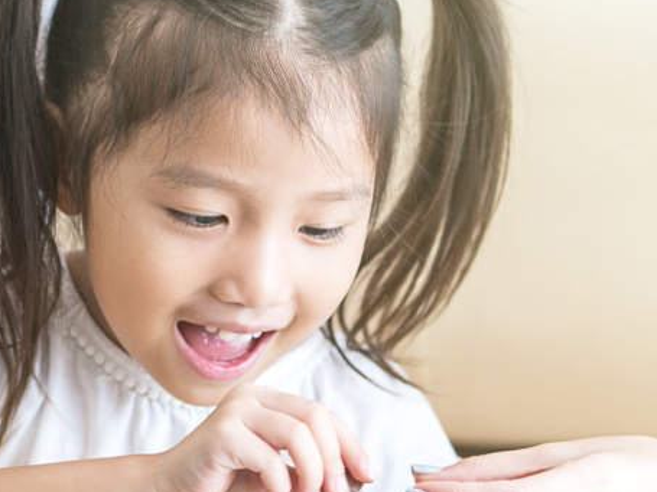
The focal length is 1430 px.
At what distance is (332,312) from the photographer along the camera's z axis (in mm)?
1212

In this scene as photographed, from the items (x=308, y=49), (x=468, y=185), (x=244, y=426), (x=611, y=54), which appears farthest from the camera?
(x=611, y=54)

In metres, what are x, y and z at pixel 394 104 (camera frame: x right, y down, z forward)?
(0.05, -0.11, 1.16)

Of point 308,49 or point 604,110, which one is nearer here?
point 308,49

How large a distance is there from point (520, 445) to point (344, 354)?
1.33m

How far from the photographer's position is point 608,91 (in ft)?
7.74

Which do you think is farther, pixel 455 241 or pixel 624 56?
pixel 624 56

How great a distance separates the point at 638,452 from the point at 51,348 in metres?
0.60

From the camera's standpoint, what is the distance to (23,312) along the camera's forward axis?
47.5 inches

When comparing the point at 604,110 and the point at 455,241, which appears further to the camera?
the point at 604,110

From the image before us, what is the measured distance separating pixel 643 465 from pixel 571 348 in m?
1.67

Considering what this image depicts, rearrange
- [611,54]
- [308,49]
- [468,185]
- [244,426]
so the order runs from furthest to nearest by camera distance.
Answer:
[611,54]
[468,185]
[308,49]
[244,426]

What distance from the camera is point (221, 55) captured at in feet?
3.49

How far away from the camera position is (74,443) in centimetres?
128

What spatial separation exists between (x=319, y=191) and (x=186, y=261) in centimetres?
11

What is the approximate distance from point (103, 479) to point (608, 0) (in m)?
1.61

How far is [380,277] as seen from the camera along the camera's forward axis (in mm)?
1325

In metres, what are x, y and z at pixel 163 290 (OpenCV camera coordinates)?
(-0.12, 0.03, 1.08)

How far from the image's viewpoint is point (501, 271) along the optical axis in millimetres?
2499

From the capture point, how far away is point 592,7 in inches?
91.4

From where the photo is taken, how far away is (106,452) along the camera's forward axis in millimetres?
1278

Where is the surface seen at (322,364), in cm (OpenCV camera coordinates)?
(-1, 11, 137)

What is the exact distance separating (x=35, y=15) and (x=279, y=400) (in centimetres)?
45
